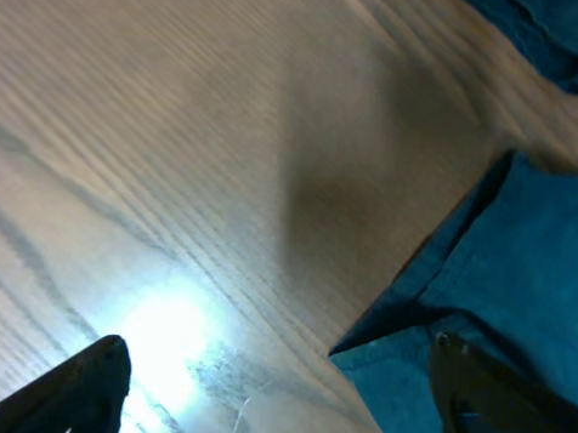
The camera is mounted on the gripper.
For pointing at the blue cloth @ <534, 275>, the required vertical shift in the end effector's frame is down.
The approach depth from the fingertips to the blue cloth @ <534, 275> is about 0.127m.
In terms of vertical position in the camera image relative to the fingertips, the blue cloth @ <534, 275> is further up.
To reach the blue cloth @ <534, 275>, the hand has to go right.
